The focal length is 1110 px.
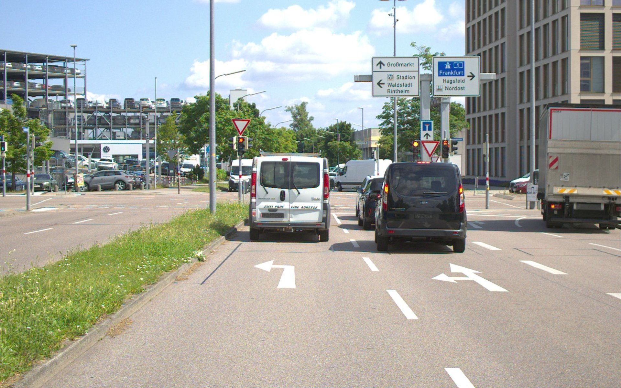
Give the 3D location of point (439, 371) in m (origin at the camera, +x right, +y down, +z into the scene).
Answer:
(1.04, 1.42, 8.76)

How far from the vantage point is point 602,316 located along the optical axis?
12.5m

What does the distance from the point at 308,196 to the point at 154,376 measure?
16.9 metres

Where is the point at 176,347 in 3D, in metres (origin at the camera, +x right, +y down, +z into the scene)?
(-1.16, 1.38, 9.73)

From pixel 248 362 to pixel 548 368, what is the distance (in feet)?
7.94

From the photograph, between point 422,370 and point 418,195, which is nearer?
point 422,370

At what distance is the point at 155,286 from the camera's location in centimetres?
1363

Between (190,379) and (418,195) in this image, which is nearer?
(190,379)

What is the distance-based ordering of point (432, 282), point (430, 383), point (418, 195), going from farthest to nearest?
point (418, 195), point (432, 282), point (430, 383)

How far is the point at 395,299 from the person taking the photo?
1378cm

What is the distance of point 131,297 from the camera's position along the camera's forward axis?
11890 millimetres

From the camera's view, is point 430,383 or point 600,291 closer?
point 430,383

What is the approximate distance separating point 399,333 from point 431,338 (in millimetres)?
380

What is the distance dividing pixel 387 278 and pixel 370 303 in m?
3.48

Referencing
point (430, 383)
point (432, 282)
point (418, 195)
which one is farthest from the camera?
point (418, 195)

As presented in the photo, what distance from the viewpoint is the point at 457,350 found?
9.72m

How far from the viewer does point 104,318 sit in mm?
10287

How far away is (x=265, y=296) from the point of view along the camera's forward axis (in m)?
13.9

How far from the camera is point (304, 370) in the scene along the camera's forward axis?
8.70 metres

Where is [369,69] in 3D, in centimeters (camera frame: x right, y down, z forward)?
(268, -527, 4856)

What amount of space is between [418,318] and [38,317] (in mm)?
4514

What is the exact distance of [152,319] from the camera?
1159cm

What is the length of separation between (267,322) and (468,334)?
6.75 ft
